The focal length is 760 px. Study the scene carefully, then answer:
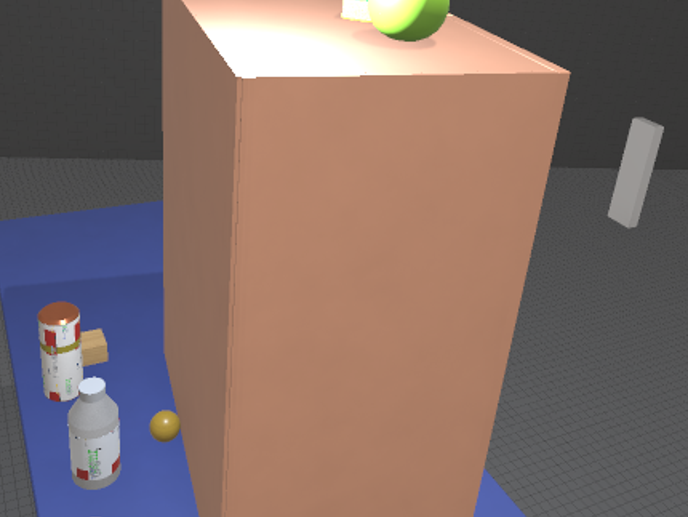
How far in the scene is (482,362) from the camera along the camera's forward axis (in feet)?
2.543

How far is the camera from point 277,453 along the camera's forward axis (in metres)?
0.742

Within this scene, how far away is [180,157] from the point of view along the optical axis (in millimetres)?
860

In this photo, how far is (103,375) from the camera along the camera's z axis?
1.117 meters

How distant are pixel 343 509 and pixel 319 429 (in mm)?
119

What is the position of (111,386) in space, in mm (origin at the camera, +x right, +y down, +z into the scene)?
(-333, 182, 1098)

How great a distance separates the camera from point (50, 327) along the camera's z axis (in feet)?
3.261

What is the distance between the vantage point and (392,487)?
2.697 feet

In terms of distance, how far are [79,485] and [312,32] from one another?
0.617 meters

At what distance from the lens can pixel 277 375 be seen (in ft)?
2.278

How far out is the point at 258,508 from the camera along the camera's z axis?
0.770 m

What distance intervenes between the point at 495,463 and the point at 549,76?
1.684 meters

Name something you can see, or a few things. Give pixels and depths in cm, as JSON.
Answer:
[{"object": "ball", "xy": [165, 426], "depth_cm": 99.4}, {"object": "bottle", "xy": [93, 436], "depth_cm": 89.8}, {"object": "block", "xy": [93, 348], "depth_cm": 112.2}]

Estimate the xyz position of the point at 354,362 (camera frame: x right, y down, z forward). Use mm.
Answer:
(9, 95, 718)

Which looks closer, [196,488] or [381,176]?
[381,176]

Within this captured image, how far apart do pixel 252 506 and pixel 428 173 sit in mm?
373
